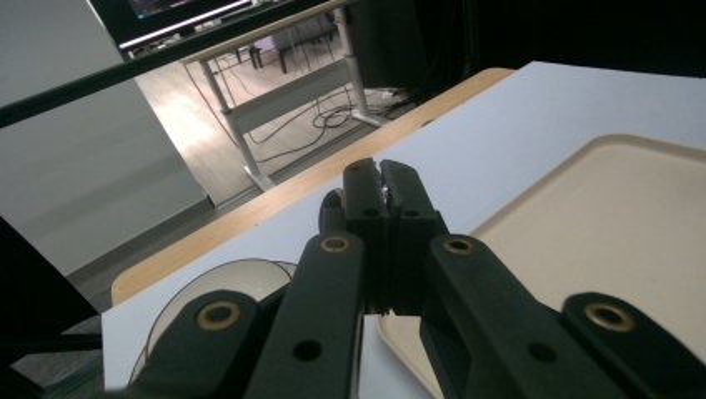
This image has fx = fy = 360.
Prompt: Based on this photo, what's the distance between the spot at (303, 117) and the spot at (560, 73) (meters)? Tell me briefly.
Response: Roughly 1.99 m.

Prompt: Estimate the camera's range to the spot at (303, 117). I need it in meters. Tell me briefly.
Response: Around 2.46 m.

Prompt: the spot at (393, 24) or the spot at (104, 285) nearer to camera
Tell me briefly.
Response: The spot at (104, 285) is closest.

